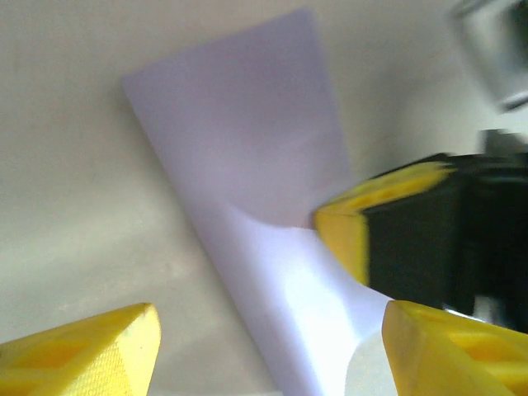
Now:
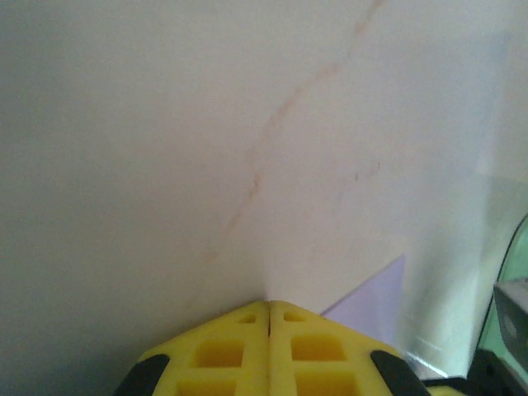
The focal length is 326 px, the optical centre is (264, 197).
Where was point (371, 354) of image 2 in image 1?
on the gripper
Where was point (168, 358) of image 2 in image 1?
on the gripper
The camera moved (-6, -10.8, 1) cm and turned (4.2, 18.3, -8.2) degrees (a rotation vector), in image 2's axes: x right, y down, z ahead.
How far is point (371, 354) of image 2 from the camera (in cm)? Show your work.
Match in image 1: it moves with the camera, so can't triangulate
Estimated depth ≈ 6.2 cm
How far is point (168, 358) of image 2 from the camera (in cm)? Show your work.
Match in image 1: it moves with the camera, so can't triangulate
Estimated depth ≈ 6.2 cm
